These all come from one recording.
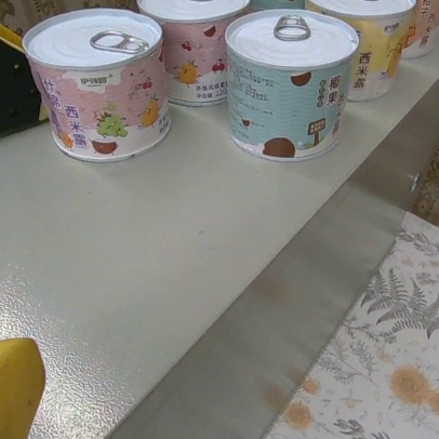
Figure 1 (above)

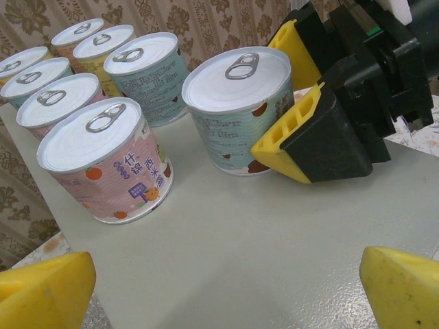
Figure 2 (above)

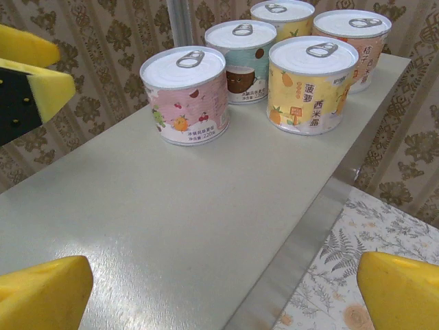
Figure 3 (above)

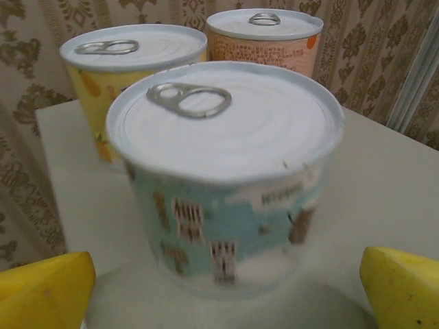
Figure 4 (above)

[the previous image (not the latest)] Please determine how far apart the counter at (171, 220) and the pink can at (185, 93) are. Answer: Approx. 9.9cm
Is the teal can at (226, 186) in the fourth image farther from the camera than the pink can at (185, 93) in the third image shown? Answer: No
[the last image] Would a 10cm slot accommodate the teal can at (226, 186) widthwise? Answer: Yes
